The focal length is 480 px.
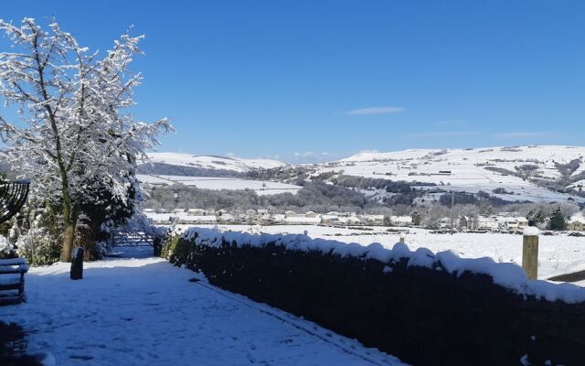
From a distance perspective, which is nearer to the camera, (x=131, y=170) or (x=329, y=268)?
(x=329, y=268)

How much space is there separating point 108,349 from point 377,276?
3.92 meters

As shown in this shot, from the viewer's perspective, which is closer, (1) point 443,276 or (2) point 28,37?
(1) point 443,276

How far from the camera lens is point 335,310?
7.79 m

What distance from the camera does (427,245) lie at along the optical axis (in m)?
36.8

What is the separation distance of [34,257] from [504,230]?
56.7m

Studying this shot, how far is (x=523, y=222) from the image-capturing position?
68812mm

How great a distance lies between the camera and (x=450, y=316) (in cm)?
566

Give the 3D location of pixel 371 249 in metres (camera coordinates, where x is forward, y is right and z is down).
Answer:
(7.21, 1.20, 1.00)

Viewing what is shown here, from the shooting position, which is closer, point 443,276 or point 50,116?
point 443,276

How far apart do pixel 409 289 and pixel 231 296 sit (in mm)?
5233

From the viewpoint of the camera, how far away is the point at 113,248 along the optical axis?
83.8 feet

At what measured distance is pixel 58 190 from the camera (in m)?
18.1

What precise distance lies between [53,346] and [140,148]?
14.1 meters

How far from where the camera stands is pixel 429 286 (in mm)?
6004

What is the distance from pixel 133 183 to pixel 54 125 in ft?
17.0

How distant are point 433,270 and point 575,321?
186 centimetres

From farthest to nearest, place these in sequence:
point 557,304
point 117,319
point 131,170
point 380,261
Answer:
point 131,170, point 117,319, point 380,261, point 557,304

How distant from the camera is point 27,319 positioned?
8.11 meters

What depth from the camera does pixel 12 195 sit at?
223 inches

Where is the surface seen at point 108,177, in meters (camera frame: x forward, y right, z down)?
(18.20, -7.05, -0.23)

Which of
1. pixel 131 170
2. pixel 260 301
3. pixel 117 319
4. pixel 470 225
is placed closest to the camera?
pixel 117 319

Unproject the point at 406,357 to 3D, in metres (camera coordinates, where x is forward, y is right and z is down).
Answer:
(6.29, 1.50, 2.30)
